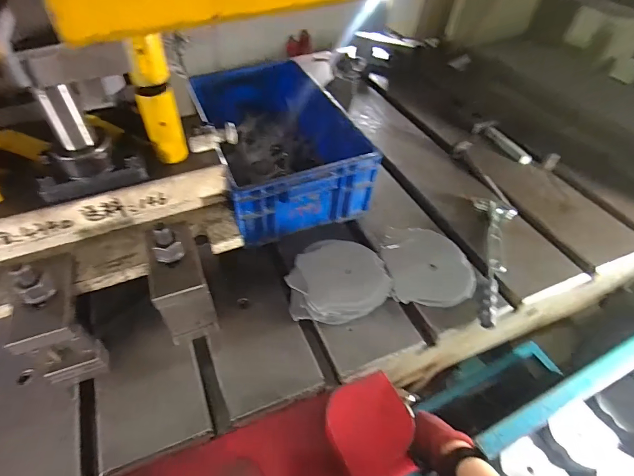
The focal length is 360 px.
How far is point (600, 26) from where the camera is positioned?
65.69 inches

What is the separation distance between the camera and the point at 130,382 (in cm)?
58.3

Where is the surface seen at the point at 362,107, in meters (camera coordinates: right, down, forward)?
(0.144, -0.429, 1.198)

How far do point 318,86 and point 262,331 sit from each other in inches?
24.22

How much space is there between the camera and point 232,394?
59.5 cm

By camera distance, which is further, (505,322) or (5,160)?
(505,322)

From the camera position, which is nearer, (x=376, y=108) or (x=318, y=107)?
(x=318, y=107)

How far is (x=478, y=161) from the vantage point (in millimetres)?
1084

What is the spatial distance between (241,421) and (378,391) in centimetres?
22.8

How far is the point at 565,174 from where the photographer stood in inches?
40.23

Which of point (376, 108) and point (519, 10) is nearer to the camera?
point (376, 108)

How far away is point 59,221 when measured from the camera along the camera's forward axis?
0.52m

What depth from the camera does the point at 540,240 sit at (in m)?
0.85

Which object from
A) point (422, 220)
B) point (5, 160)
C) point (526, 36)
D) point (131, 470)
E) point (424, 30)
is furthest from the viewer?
point (526, 36)

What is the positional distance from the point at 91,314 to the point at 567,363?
5.382 ft

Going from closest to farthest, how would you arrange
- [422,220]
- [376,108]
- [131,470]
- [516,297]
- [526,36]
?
1. [131,470]
2. [516,297]
3. [422,220]
4. [376,108]
5. [526,36]

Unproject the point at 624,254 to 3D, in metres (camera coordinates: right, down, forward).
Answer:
(0.692, 0.037, 0.902)

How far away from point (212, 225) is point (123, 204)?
0.16 metres

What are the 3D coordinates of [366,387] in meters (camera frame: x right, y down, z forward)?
(0.074, 0.234, 0.571)

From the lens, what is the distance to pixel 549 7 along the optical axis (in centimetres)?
172.5

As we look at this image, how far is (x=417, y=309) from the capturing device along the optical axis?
2.351ft

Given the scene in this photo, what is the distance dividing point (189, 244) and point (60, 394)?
39.4 centimetres

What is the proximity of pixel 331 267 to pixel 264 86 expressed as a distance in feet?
1.97
